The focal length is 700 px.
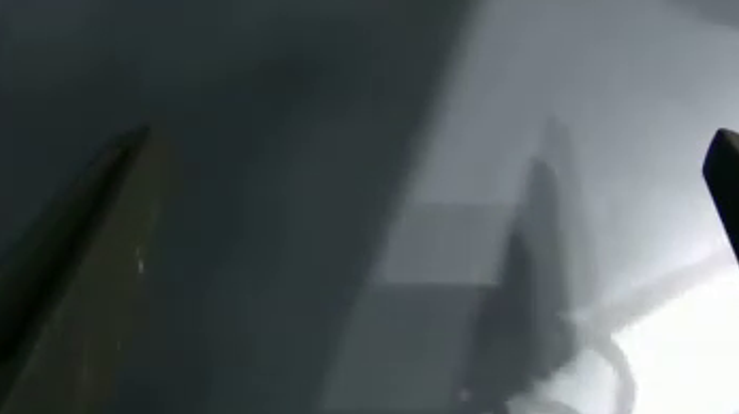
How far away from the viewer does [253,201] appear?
0.22m

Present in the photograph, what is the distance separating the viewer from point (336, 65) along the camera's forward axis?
0.730 ft

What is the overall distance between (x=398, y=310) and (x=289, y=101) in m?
0.07

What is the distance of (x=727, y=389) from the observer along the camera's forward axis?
19.2 centimetres

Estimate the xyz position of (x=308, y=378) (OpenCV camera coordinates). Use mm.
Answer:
(-18, 51, 212)

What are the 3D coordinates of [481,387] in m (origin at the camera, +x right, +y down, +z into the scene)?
(0.032, 0.052, 0.203)

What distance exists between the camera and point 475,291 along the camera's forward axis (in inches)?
8.13

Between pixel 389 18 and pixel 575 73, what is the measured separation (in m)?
0.06

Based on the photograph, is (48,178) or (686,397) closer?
(686,397)

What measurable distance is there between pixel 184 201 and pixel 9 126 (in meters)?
0.07

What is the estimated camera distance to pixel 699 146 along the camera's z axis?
0.20 m

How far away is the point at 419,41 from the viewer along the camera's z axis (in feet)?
0.72

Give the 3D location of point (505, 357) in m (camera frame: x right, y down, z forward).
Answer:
(0.039, 0.043, 0.203)

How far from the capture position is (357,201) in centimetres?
21.6

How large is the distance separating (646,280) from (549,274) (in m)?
0.03

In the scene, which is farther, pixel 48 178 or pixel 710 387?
pixel 48 178

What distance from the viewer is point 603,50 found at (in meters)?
0.21

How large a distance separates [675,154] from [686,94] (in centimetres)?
1.8

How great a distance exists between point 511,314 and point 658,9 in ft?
0.33

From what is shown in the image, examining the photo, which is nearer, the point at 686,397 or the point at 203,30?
the point at 686,397

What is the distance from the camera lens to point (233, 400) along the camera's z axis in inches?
8.44
